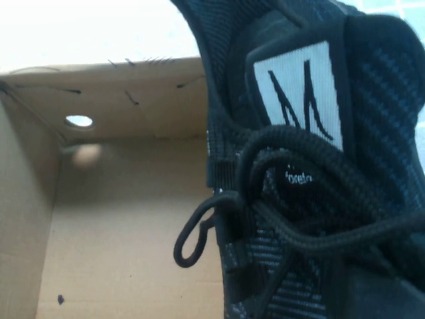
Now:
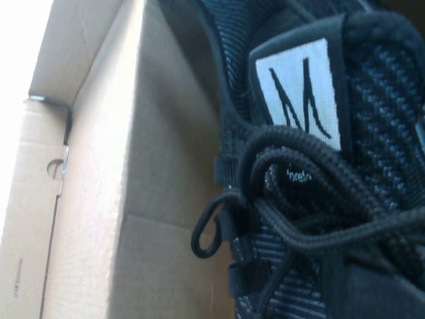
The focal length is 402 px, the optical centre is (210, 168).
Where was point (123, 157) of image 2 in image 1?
out of view
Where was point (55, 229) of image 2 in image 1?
out of view
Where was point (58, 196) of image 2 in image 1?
out of view
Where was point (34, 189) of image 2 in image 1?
out of view
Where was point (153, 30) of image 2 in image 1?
out of view
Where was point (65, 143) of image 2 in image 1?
out of view
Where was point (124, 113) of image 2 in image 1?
out of view
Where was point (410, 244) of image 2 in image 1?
on the gripper
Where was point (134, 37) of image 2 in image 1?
out of view
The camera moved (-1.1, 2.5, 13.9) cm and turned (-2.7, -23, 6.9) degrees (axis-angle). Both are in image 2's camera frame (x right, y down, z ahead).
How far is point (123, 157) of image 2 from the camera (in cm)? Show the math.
In image 1: out of view, so can't triangulate
Estimated depth: about 19.3 cm
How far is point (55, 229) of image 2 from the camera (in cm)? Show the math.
In image 1: out of view, so can't triangulate
Estimated depth: about 34.0 cm
